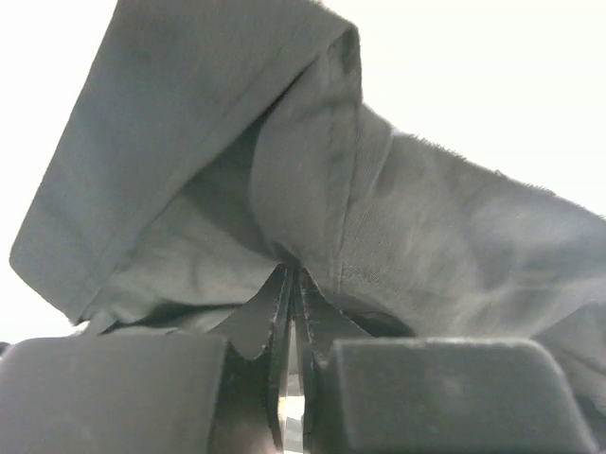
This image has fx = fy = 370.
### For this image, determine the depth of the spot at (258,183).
Its depth is about 4.6 in.

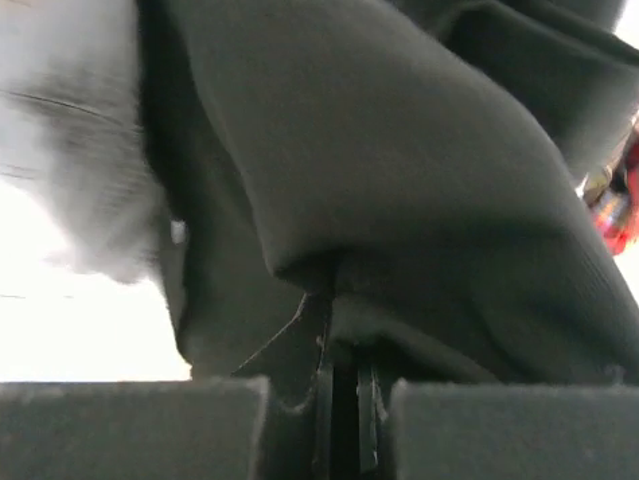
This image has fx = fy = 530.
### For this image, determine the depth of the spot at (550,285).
Its depth is about 4.0 in.

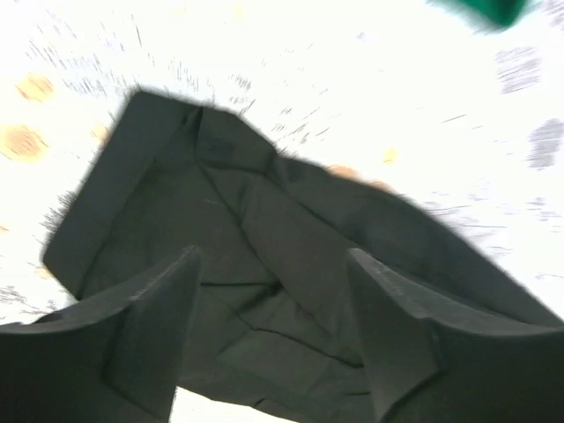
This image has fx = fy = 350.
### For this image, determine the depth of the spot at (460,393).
Its depth is about 2.5 in.

